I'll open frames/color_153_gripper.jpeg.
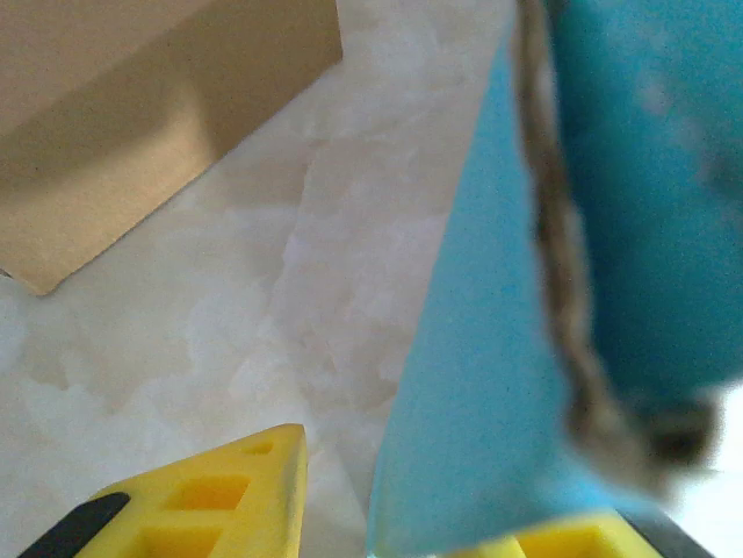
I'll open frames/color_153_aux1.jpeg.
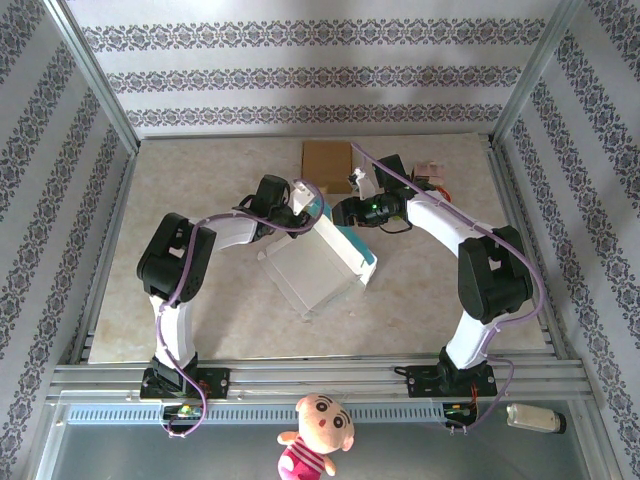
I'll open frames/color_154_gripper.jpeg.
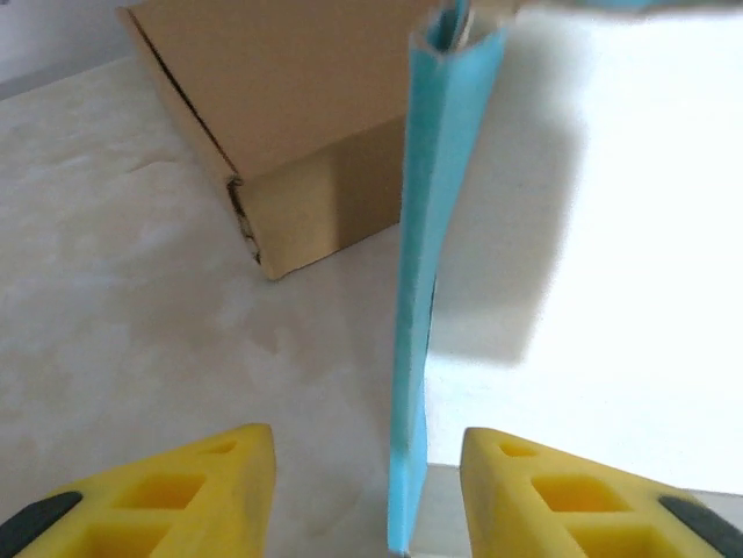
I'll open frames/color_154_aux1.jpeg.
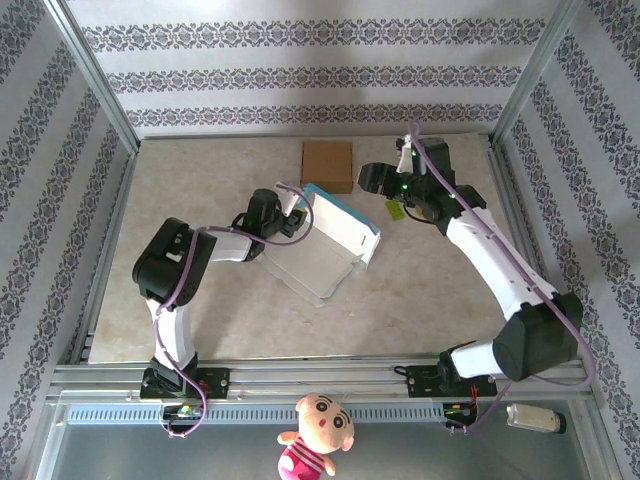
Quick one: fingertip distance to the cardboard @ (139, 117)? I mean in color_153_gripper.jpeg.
The Euclidean distance from the gripper fingertips to the cardboard @ (139, 117) is 118 millimetres.
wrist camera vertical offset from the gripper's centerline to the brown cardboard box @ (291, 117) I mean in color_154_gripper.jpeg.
Seen from the wrist camera, the brown cardboard box @ (291, 117) sits off the gripper axis vertically, at 53 millimetres up.
